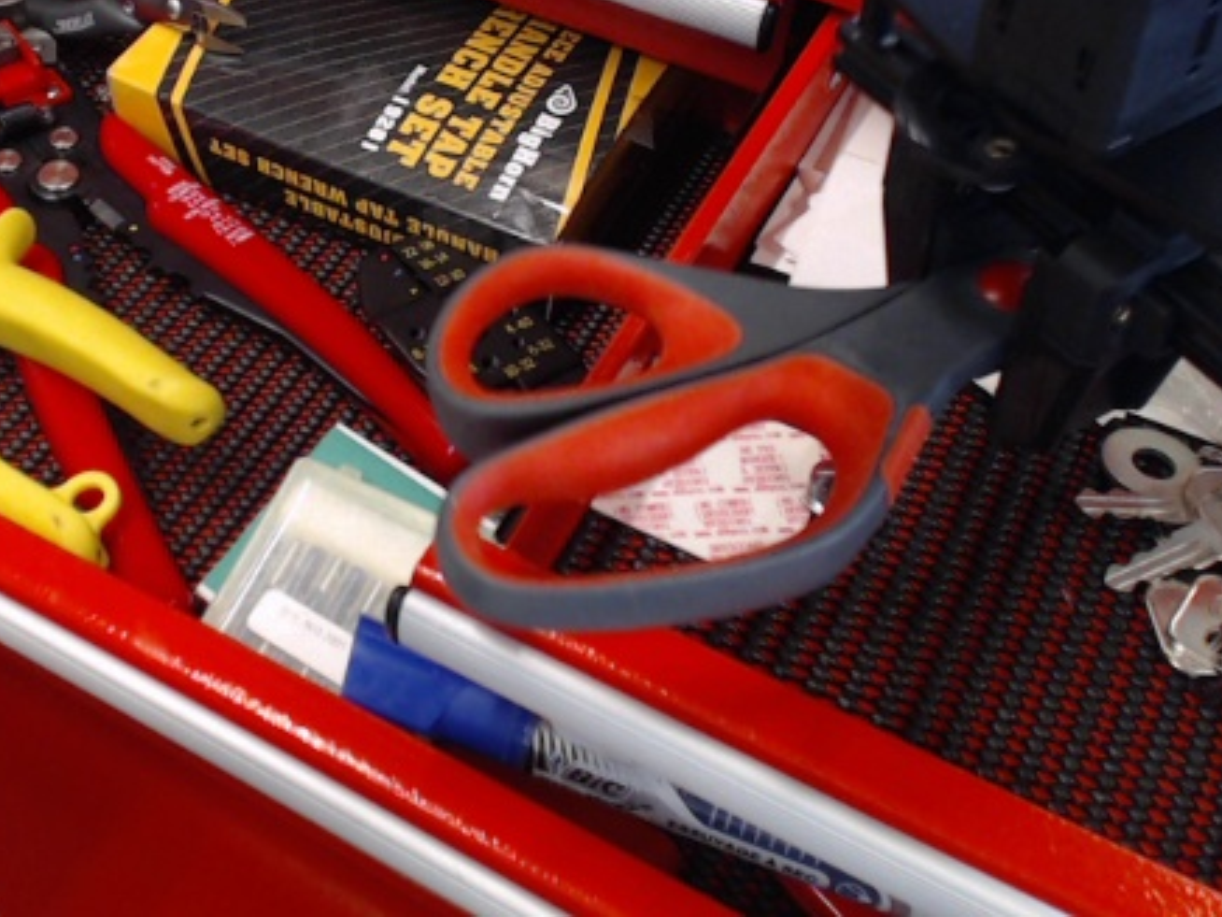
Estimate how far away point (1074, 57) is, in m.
0.242
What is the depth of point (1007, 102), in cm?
25.6
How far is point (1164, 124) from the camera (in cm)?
24.9
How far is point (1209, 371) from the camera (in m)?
0.251
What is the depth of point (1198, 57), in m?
0.241
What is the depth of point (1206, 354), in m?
0.250
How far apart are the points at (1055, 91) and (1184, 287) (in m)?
0.035
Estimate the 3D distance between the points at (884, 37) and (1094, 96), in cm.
6.0
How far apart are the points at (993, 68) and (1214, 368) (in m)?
0.054
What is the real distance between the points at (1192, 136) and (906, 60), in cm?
5.5
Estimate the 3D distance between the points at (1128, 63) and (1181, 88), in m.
0.016
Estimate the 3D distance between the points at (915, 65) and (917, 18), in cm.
1.8
